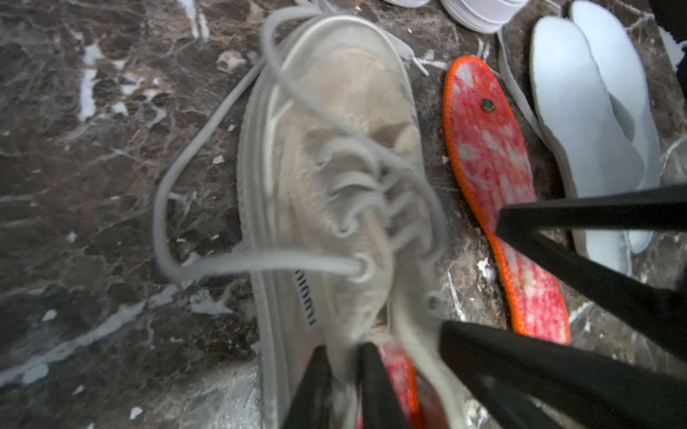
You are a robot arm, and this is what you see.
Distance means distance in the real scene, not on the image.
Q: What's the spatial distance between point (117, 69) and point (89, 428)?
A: 156 millimetres
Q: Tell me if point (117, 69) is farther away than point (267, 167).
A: yes
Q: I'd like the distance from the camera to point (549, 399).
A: 71 millimetres
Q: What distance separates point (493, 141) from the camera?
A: 221 millimetres
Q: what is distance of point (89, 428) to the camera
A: 124 millimetres
